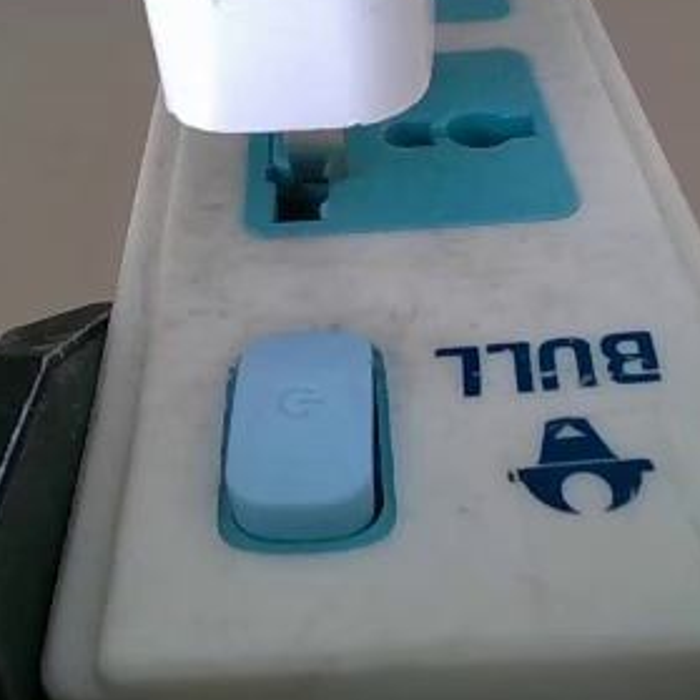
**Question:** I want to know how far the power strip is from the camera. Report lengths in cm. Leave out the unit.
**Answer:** 6.7

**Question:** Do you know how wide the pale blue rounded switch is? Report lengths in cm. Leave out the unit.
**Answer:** 1.1

